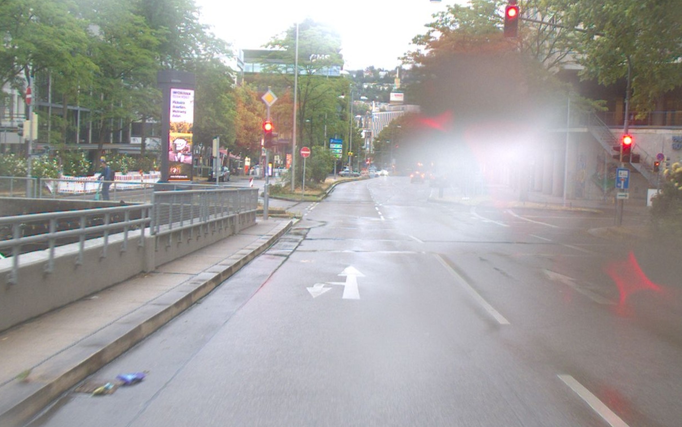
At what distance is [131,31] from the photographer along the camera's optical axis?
70.7m

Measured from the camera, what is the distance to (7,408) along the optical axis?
223 inches

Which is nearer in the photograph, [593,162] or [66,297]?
[66,297]

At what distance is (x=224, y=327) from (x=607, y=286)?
7122 millimetres

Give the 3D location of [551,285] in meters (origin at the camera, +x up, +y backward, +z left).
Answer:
(-1.09, -14.42, -3.35)

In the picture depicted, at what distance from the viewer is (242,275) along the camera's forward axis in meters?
15.3

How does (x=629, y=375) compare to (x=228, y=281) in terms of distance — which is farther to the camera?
(x=228, y=281)

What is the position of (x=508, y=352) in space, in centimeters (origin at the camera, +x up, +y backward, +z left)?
(-125, -856, -158)

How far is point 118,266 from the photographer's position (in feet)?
39.4

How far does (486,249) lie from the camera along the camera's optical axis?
21448mm

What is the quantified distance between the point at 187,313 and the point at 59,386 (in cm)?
443

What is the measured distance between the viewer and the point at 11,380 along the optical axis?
249 inches

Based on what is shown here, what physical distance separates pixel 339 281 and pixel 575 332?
5.34 m

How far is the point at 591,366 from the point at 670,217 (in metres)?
18.1

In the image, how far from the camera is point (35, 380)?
6412mm

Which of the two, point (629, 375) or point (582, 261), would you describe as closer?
point (629, 375)

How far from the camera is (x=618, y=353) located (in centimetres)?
852

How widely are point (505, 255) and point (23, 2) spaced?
31.4 meters

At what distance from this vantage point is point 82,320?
356 inches

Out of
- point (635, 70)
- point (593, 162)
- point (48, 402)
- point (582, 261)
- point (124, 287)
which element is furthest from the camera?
point (593, 162)

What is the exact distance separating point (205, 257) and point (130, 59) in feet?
201

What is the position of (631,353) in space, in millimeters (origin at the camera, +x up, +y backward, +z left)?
(-1275, -8612, -2769)

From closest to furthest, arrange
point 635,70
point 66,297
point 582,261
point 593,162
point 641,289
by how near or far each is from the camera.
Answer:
point 66,297
point 641,289
point 582,261
point 635,70
point 593,162
